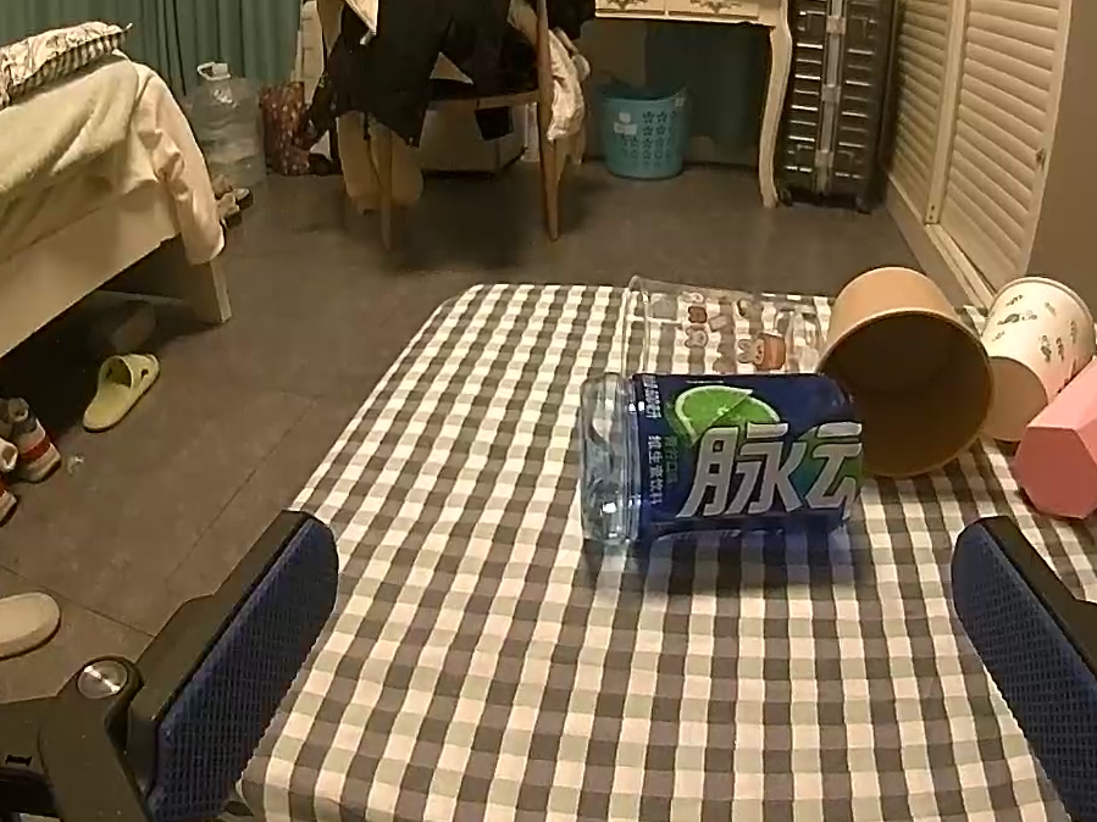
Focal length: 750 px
<question>A list of the two items meant to run from left to right was accidentally written right to left. Which item heads that mistaken list, the brown paper cup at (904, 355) or the blue-labelled bottle at (674, 454)?</question>
<answer>the brown paper cup</answer>
<question>Suppose a caption reads 'the blue-labelled bottle at (674, 454) appears on the right side of the brown paper cup'. Is the caption in error?</question>
<answer>yes</answer>
